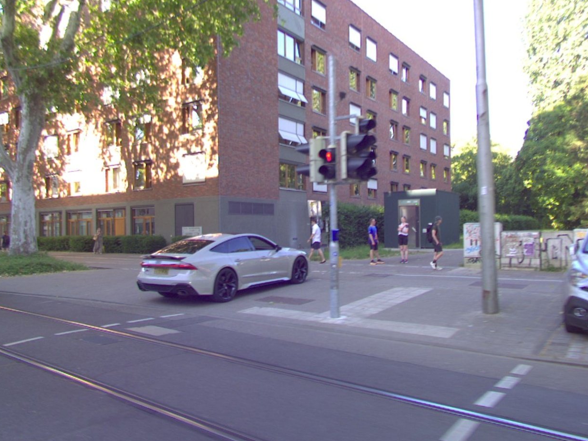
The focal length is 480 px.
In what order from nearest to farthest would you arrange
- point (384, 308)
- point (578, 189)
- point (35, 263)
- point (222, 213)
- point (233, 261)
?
1. point (384, 308)
2. point (233, 261)
3. point (35, 263)
4. point (222, 213)
5. point (578, 189)

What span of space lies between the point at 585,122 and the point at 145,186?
99.0ft

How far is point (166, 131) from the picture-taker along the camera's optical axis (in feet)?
101

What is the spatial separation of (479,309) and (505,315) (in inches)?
20.1

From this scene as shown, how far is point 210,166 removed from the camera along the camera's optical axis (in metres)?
28.4

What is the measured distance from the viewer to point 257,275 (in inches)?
441

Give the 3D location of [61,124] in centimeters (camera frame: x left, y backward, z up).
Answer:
(1826, -3788, 730)

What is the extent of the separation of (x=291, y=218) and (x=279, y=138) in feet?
18.2

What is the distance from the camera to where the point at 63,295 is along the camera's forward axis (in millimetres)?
12270

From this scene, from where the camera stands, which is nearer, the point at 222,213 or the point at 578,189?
the point at 222,213

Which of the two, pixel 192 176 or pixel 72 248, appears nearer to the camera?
pixel 192 176

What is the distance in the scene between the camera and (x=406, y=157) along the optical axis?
51040 mm

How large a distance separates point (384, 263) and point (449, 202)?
805 centimetres

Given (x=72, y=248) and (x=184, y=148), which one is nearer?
(x=184, y=148)

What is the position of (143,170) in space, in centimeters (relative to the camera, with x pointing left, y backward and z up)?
(1035, -3305, 329)

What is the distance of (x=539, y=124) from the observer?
40238 millimetres

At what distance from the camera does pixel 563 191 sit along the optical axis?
112 ft

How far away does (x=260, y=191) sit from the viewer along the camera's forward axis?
102ft

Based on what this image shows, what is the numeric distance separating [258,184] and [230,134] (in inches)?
148

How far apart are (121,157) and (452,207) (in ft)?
73.1

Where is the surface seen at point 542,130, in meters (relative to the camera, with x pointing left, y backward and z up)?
(-19.53, -37.43, 6.87)

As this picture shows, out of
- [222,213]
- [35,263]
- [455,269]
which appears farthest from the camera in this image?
[222,213]

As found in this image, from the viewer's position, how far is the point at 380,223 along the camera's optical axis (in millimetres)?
26939
